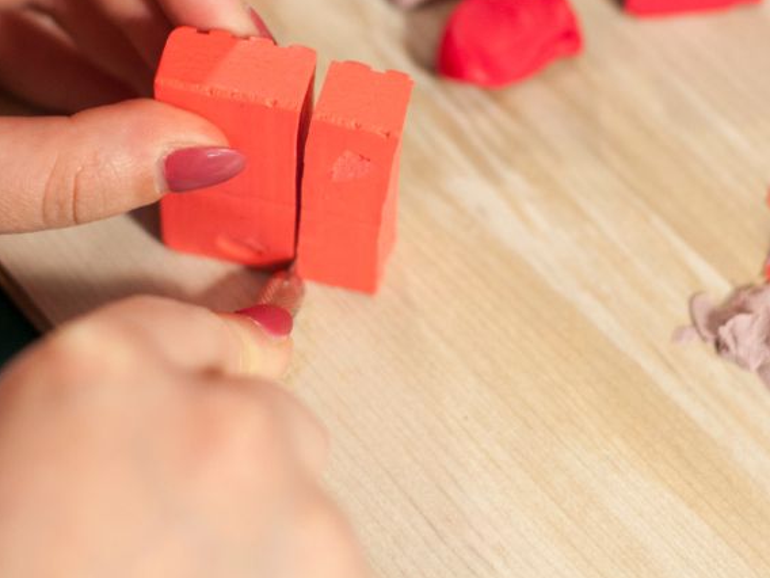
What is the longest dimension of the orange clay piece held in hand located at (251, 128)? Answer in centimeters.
It comes to about 3.6 cm.
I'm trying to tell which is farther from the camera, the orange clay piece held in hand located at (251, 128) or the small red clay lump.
The small red clay lump, it's more distant.
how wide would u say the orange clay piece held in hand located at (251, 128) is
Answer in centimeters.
Best guess: 2.3 cm.
